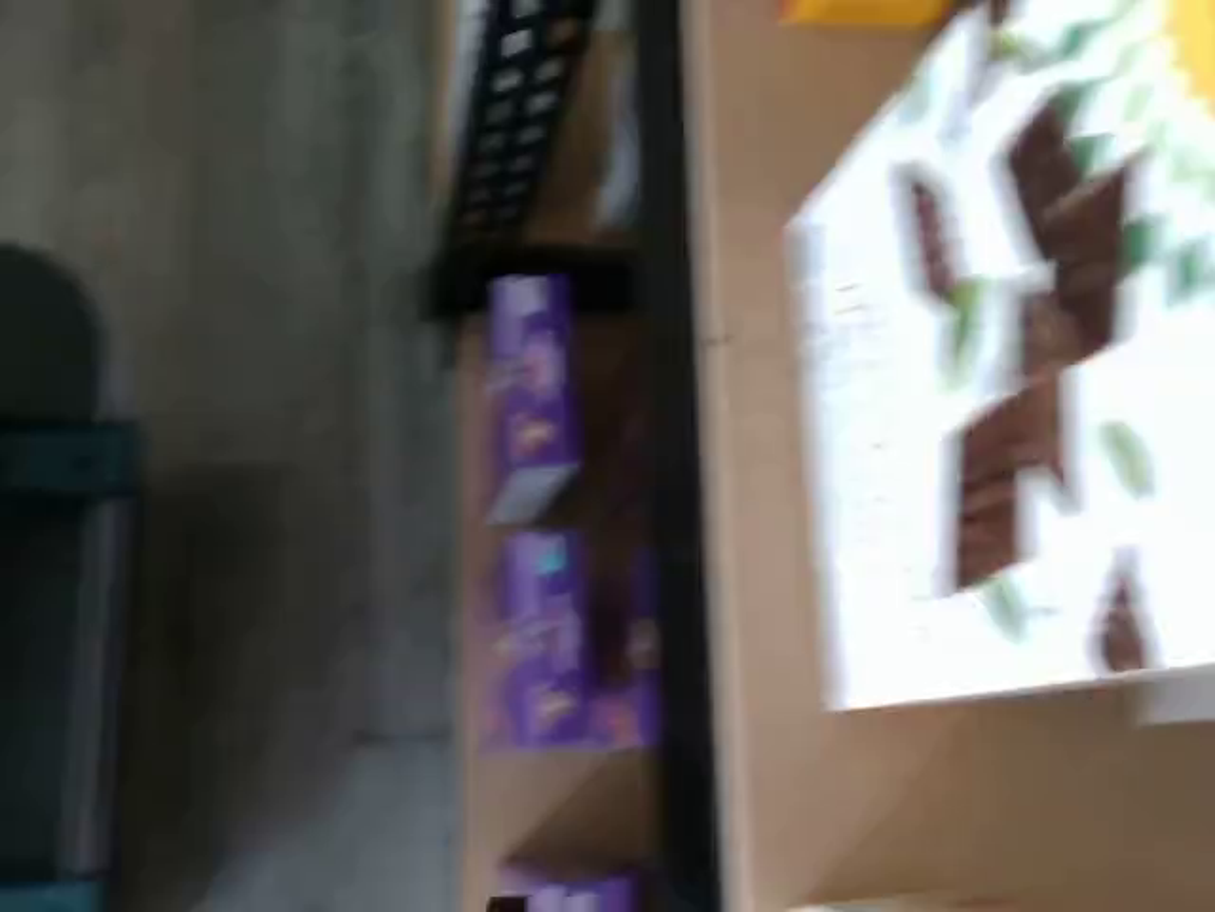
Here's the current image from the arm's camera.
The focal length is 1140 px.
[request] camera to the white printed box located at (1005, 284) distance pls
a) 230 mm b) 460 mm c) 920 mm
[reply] a
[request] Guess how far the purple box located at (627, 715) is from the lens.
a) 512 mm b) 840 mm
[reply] b
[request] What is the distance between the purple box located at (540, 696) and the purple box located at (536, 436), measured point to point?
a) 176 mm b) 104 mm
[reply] a
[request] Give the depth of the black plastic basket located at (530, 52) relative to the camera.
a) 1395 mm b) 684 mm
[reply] b
